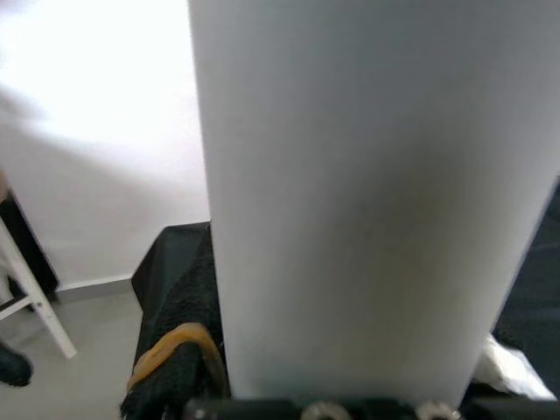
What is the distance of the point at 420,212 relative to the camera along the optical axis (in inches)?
1.83

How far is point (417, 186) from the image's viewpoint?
0.045 meters

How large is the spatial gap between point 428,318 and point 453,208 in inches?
0.77

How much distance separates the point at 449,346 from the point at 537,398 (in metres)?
0.018

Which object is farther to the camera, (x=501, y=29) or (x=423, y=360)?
(x=423, y=360)

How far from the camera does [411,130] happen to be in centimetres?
4.2

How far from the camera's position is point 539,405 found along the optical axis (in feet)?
0.185

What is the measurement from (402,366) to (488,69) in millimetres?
47

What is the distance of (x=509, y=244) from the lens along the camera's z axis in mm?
51

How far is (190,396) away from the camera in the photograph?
0.206 feet

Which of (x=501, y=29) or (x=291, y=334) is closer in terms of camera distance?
(x=501, y=29)

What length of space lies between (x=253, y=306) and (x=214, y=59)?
0.039 meters

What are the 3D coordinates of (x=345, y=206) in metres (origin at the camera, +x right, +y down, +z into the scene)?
(0.009, 0.000, 0.047)

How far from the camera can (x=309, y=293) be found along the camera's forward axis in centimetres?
5.5

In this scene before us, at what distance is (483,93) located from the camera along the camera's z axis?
40 millimetres

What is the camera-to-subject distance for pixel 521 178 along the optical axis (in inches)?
1.79

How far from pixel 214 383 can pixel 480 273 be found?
51 millimetres

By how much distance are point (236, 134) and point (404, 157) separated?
0.022 metres

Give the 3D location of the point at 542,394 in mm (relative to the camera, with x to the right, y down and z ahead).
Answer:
(49, 34, 66)

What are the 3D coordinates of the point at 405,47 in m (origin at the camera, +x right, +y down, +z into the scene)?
(0.014, -0.018, 0.038)
